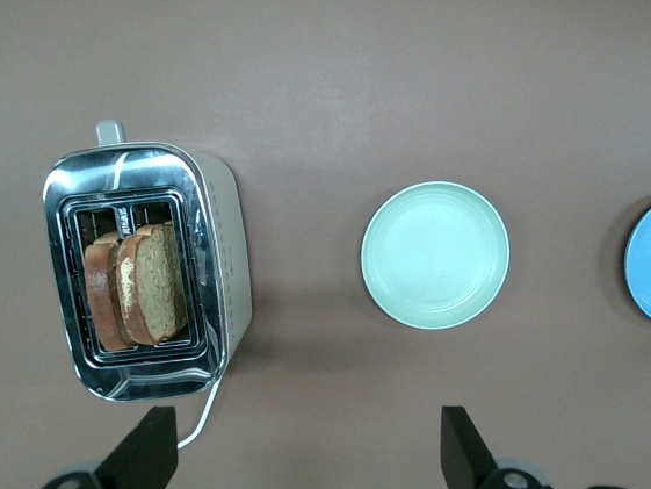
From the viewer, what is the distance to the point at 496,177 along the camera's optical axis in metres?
0.60

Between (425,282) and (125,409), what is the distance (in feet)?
1.50

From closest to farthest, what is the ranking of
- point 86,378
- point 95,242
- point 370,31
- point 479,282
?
1. point 95,242
2. point 86,378
3. point 370,31
4. point 479,282

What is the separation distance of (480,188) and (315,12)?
315 millimetres

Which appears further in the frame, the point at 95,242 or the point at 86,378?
the point at 86,378

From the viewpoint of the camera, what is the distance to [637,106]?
590 mm

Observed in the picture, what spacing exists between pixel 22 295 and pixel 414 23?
0.63 meters

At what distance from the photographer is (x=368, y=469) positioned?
25.87 inches

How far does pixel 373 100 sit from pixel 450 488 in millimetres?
521

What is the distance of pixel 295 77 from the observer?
1.905ft

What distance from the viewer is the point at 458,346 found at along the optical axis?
63.3cm

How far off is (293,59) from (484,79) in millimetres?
252

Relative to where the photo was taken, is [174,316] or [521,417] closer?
[174,316]

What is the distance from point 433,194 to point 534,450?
1.358 ft

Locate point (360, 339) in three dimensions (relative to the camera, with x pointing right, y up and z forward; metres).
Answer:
(0.049, -0.133, 0.629)

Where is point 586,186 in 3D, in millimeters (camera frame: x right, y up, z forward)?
(359, 80, 604)

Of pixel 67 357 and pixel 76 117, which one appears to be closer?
pixel 76 117

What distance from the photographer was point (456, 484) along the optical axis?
12.9 centimetres

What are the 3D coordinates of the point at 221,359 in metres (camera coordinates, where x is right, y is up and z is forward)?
(-0.103, -0.113, 0.445)

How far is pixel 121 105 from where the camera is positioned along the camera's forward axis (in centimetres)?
58.3

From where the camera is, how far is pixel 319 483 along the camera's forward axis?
659mm

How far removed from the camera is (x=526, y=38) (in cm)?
57.7

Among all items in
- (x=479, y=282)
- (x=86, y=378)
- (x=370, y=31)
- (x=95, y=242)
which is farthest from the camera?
(x=479, y=282)
